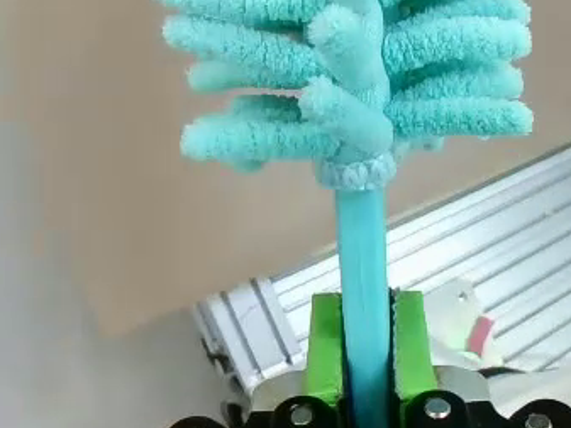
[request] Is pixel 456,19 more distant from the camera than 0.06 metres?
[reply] Yes
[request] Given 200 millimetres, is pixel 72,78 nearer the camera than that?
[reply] No
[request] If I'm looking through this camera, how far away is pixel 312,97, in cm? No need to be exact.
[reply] About 10 centimetres
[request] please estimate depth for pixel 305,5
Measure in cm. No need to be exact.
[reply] About 10 centimetres
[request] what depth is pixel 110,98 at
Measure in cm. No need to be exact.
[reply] About 42 centimetres
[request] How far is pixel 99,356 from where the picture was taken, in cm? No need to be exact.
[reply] About 121 centimetres
